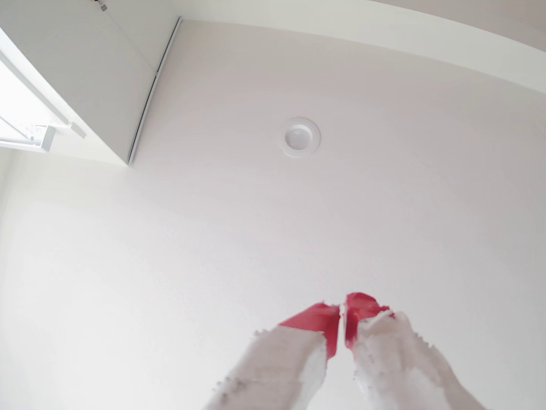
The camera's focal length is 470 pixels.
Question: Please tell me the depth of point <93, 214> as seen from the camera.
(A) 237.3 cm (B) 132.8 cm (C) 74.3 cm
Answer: (B) 132.8 cm

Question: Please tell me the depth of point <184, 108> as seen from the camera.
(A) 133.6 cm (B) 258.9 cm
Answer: (A) 133.6 cm

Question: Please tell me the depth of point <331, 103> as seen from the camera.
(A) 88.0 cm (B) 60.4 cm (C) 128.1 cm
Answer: (C) 128.1 cm

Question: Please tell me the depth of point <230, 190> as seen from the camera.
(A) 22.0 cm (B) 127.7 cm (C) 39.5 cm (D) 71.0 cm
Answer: (B) 127.7 cm

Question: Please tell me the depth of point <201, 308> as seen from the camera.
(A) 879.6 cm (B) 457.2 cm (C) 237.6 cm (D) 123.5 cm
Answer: (D) 123.5 cm

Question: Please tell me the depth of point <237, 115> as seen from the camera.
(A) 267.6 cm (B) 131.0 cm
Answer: (B) 131.0 cm

